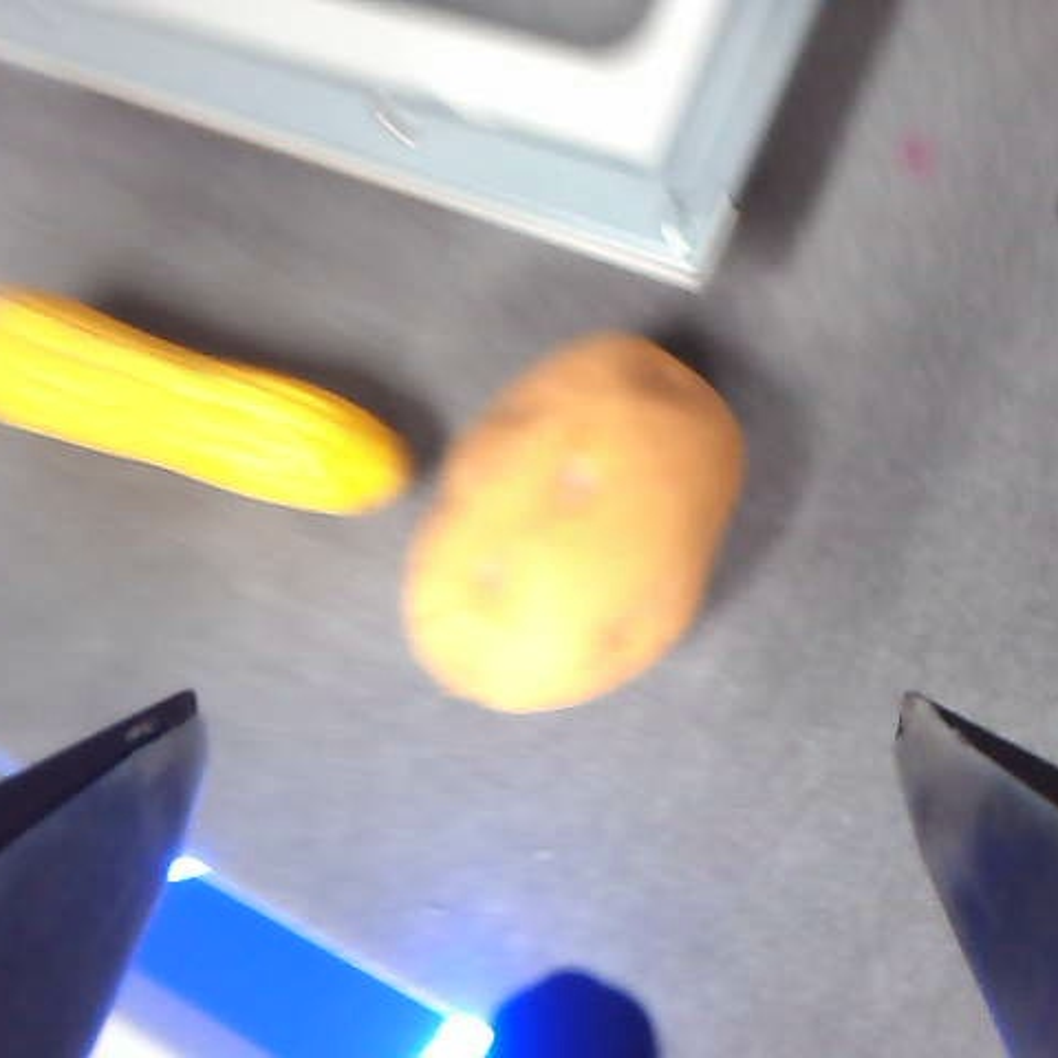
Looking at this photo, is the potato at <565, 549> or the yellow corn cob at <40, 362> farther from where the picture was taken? the yellow corn cob
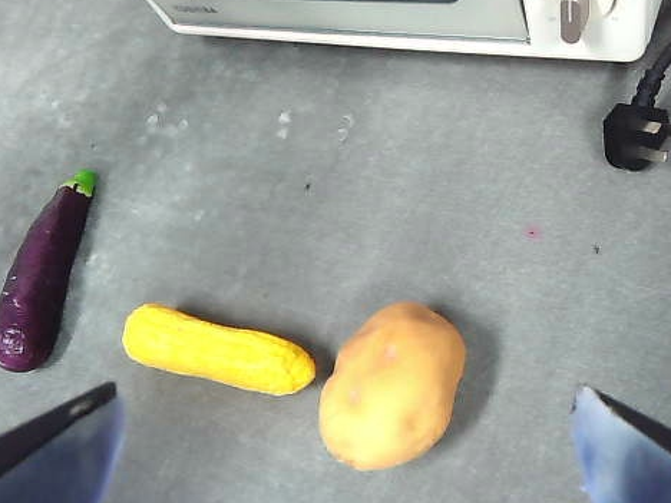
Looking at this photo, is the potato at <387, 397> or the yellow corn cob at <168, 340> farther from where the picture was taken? the yellow corn cob
